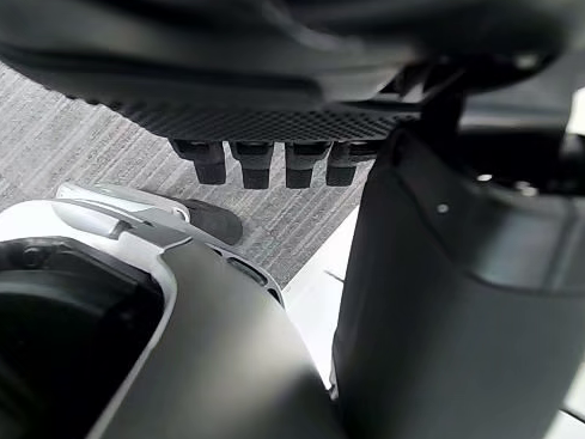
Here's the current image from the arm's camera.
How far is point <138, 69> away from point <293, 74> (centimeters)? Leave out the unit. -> 2.2
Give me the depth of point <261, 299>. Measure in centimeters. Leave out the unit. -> 10.5
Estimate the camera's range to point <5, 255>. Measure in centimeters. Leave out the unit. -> 10.0
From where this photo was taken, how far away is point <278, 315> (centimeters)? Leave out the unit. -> 10.2
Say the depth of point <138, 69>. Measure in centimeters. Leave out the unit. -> 5.0
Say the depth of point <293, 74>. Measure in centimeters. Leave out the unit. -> 5.1
